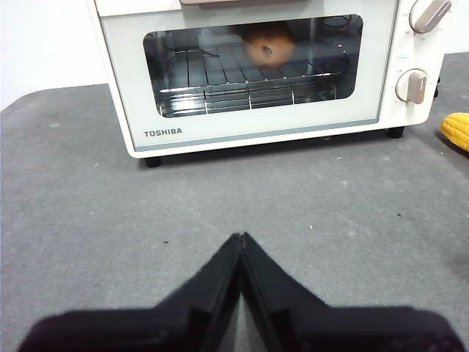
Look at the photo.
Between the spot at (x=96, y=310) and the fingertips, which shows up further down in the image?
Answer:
the spot at (x=96, y=310)
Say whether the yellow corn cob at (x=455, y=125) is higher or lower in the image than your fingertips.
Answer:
higher
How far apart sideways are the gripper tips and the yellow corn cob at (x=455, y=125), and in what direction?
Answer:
10.2 inches to the right
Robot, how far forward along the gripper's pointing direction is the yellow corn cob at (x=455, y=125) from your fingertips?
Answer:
11.6 inches
